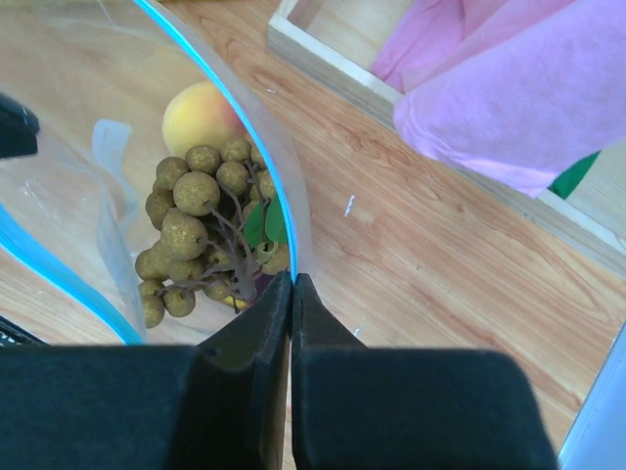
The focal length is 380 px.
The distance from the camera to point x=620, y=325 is 48 cm.
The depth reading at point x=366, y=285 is 43 cm.
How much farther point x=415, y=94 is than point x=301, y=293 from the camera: 13 cm.
